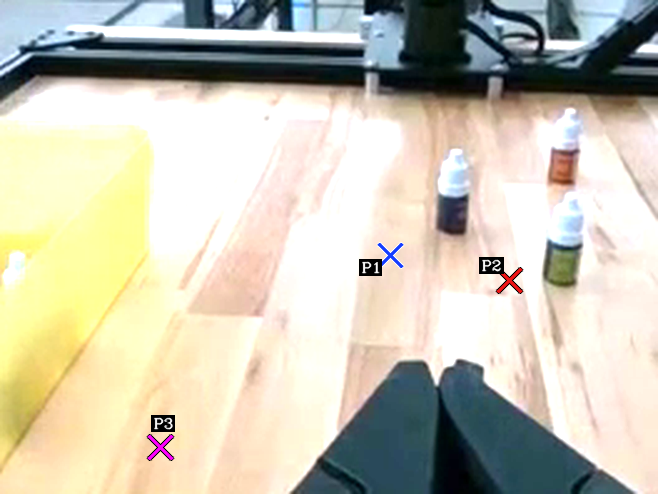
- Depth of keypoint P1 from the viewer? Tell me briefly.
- Keypoint P1 sits about 45.8cm away.
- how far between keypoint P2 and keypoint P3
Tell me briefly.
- It's about 20.7cm.
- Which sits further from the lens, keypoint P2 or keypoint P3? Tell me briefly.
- Keypoint P2 is further away.
